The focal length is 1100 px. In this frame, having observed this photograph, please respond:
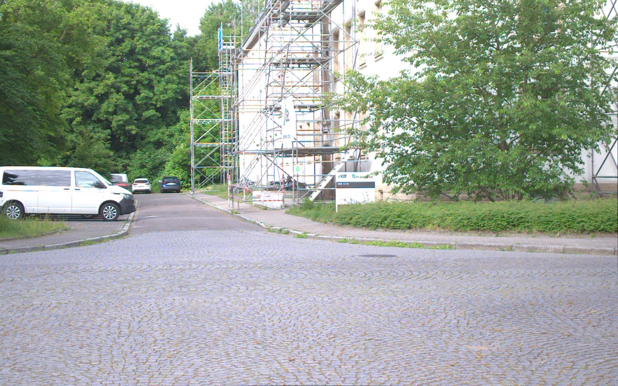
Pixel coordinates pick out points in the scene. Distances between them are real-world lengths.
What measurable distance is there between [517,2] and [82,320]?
20285 mm

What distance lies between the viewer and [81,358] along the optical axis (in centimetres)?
929

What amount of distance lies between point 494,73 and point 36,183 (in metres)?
17.9

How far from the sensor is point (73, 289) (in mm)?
14743

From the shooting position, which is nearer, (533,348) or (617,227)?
(533,348)

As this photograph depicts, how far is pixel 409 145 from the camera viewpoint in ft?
102

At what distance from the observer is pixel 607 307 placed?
41.1ft

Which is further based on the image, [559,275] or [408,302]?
[559,275]

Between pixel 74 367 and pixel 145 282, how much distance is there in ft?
22.6

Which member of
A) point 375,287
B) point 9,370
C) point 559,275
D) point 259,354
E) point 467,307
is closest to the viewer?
point 9,370

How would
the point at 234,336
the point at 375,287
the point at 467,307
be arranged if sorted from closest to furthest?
the point at 234,336
the point at 467,307
the point at 375,287

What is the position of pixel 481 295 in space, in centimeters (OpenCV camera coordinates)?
(220, 134, 1396)

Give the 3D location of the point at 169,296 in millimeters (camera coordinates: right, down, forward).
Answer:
(-1756, 1362, 14049)

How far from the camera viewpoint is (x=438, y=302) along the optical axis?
1311cm

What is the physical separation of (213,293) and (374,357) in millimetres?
5476

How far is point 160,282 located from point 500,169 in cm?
1513

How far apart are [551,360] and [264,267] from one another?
892cm

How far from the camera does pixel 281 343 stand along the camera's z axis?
32.7 feet

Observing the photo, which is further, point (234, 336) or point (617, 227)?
point (617, 227)

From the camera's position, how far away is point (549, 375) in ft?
27.9

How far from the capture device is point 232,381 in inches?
322

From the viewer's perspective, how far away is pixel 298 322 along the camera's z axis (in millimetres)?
11323

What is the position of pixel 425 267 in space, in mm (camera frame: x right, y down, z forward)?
(1948, 1272, 18076)
